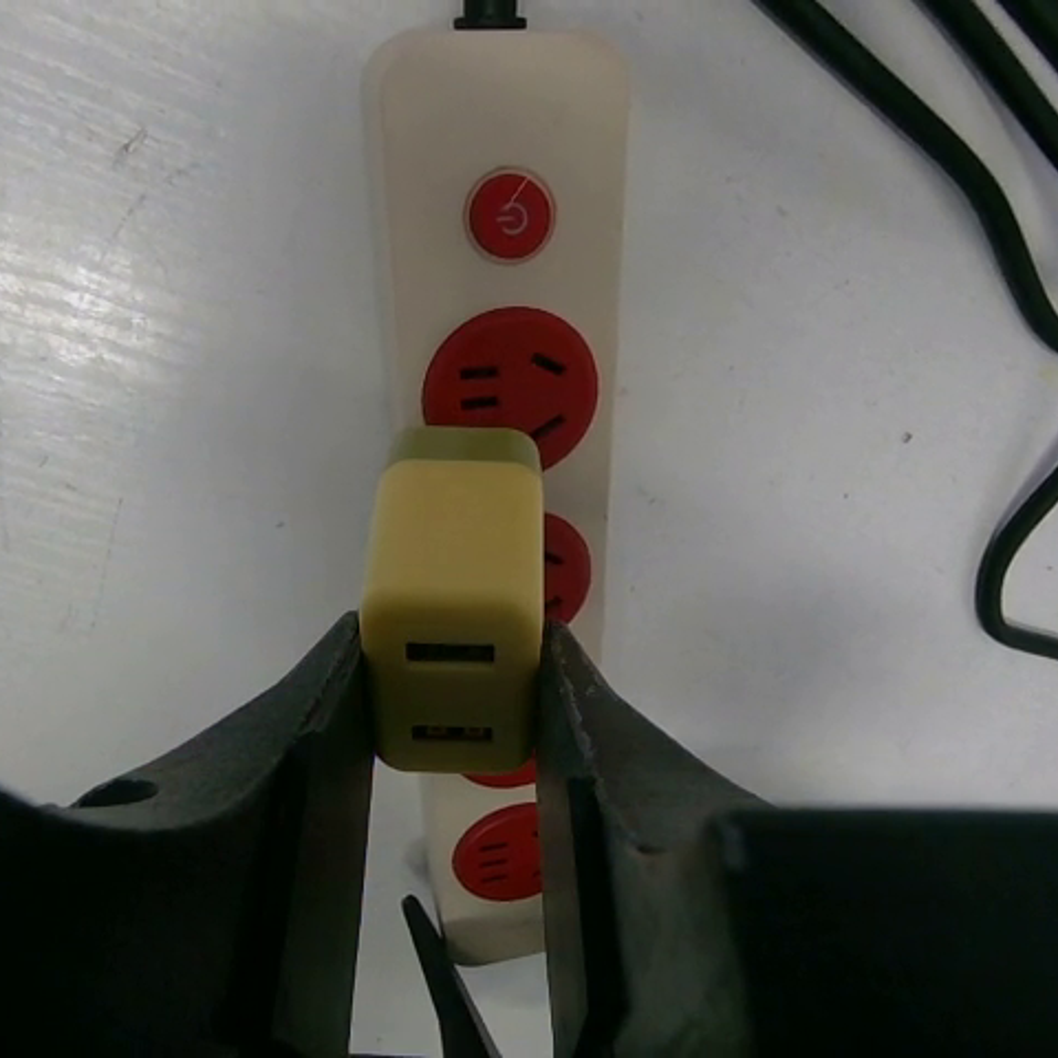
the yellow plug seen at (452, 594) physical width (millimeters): 27
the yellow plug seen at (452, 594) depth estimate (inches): 5
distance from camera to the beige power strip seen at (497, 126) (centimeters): 15
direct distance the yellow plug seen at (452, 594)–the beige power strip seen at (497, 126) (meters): 0.09
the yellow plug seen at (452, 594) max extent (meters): 0.06
